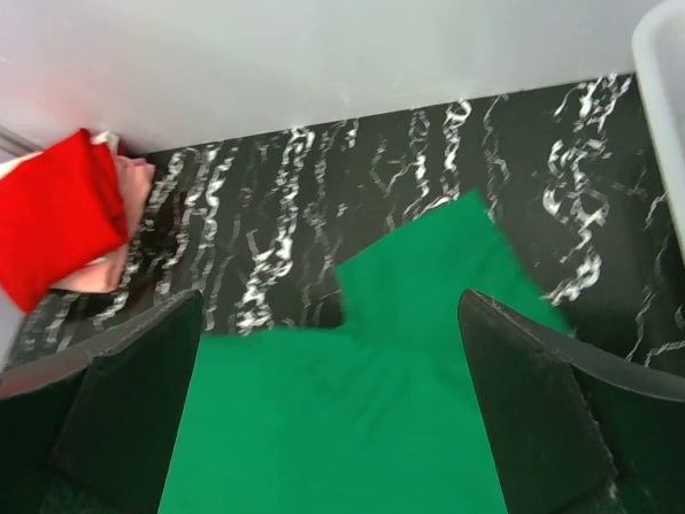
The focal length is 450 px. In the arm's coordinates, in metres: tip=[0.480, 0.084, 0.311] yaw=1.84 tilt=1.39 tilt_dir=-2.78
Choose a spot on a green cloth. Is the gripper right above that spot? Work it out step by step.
Green cloth: pixel (348, 419)
Spot straight below the gripper: (488, 411)
Offset right in the image ≈ -0.131 m
Offset up in the image ≈ 0.003 m
Image right, in the arm's axes = (cos(yaw), sin(yaw)) = (cos(1.84), sin(1.84)) = (-0.266, 0.964)
Image up, in the arm's axes = (-sin(yaw), cos(yaw)) = (-0.964, -0.266)
Move = offset right · image right + offset up · image up = -0.131 · (-0.266, 0.964) + 0.003 · (-0.964, -0.266) = (0.032, -0.127) m
Goal = tip + move = (0.480, 0.084) + (0.032, -0.127) = (0.512, -0.043) m
Distance to move = √(0.032² + (-0.127)²) = 0.131 m
Lined up (within 0.02 m)? 0.131 ≥ 0.02, so no
